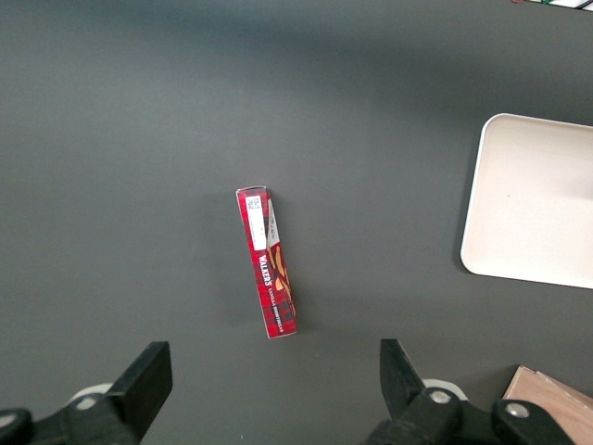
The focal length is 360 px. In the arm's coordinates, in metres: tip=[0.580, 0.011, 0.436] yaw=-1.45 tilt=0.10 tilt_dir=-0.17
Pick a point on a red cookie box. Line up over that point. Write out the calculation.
Red cookie box: at (270, 263)
Spot straight below the gripper: (283, 241)
Offset right in the image: about -0.017 m
Offset up in the image: about -0.020 m
Image right, in the arm's axes = (cos(yaw), sin(yaw)) = (cos(-1.45), sin(-1.45)) = (0.121, -0.993)
Image up, in the arm's axes = (-sin(yaw), cos(yaw)) = (0.993, 0.121)
Move = offset right * image right + offset up * image up = -0.017 * (0.121, -0.993) + (-0.020) * (0.993, 0.121) = (-0.022, 0.014) m
Goal = tip + move = (0.580, 0.011) + (-0.022, 0.014) = (0.558, 0.025) m
Distance to move = sqrt((-0.022)^2 + 0.014^2) = 0.026 m
Lined up already (within 0.02 m)? 0.026 >= 0.02, so no
